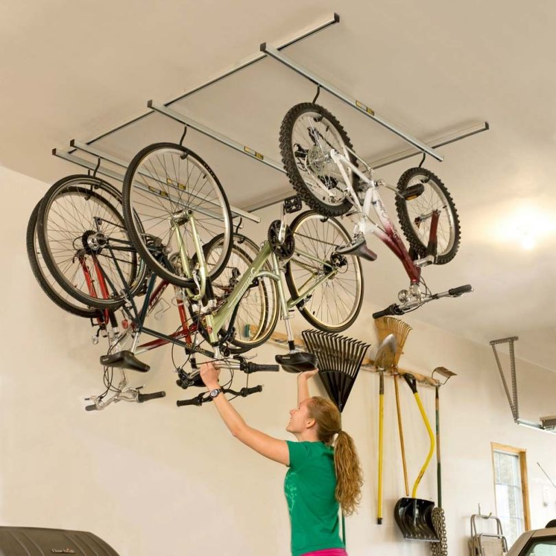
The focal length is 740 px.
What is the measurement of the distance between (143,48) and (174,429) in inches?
94.0

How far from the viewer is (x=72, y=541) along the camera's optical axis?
2.78 metres

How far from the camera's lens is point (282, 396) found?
5.50m

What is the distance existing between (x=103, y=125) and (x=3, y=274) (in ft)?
3.24

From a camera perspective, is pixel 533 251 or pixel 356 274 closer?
pixel 356 274

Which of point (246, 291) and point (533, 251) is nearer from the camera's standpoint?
point (246, 291)

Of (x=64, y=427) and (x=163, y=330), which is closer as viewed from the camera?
(x=64, y=427)

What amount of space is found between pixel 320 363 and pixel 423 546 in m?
2.11

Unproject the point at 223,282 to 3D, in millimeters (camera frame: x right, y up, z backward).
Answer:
(-376, -31, -5074)

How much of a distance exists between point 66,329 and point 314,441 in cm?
182

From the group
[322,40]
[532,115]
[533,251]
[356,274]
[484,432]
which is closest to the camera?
[322,40]

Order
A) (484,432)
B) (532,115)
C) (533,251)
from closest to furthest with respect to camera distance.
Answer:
(532,115) → (533,251) → (484,432)

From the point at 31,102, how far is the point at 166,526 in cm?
253

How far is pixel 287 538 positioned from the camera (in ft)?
17.0

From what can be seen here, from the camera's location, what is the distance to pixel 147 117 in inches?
151

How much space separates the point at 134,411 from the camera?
4426 mm

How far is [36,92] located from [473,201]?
2.80 metres

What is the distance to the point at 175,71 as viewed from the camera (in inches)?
136

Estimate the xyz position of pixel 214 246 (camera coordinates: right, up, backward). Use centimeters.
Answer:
(-36, 18, -415)

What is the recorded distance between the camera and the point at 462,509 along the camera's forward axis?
7070 millimetres

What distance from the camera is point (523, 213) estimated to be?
4996 mm

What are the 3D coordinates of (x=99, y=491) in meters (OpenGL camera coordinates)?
(-1.00, -1.20, -4.13)

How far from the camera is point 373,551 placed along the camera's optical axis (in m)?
5.85
